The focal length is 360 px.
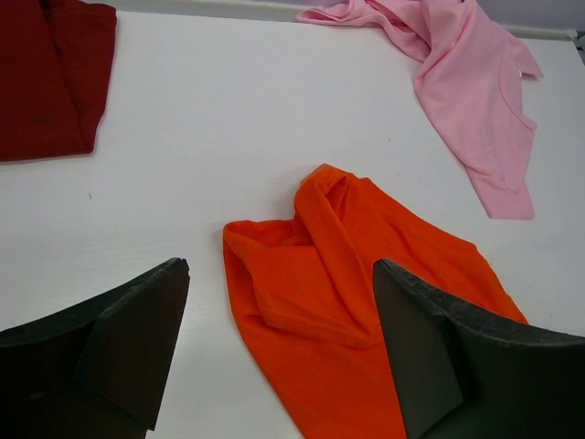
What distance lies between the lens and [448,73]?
0.50 metres

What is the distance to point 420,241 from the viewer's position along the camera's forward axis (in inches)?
17.02

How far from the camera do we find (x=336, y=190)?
401 mm

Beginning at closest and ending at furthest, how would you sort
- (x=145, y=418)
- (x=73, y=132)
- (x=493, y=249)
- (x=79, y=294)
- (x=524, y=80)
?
(x=145, y=418) < (x=79, y=294) < (x=73, y=132) < (x=493, y=249) < (x=524, y=80)

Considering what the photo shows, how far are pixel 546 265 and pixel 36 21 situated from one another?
681 mm

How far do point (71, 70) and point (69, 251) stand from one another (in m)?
0.20

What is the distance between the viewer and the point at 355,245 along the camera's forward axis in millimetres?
404

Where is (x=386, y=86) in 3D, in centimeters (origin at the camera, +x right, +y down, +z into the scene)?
(13.0, -19.7, 50.7)

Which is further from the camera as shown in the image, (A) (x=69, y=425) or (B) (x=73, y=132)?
(B) (x=73, y=132)

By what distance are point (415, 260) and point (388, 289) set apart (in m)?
0.32

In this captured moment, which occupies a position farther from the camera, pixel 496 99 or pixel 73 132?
pixel 496 99

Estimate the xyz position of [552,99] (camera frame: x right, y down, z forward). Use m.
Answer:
(0.429, -0.209, 0.590)

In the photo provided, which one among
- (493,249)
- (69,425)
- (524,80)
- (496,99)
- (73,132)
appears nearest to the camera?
(69,425)

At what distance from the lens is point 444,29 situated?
0.48 m

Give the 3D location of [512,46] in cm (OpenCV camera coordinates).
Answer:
(33.7, -27.7, 54.9)

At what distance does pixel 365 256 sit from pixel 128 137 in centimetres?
29.4

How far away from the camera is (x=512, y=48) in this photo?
21.51 inches

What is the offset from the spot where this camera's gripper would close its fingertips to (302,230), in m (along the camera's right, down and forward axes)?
(0.013, -0.011, 0.234)

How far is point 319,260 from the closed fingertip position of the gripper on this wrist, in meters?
0.22

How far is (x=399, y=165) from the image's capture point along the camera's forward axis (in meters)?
0.47

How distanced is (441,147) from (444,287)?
0.20 m

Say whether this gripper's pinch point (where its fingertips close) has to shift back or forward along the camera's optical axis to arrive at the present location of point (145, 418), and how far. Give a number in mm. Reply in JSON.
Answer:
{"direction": "back", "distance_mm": 41}

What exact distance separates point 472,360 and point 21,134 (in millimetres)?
428

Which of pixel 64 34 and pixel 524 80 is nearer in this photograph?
pixel 64 34

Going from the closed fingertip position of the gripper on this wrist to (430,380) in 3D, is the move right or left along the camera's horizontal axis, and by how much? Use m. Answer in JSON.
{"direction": "right", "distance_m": 0.040}

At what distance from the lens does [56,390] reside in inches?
2.69

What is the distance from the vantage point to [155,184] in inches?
15.06
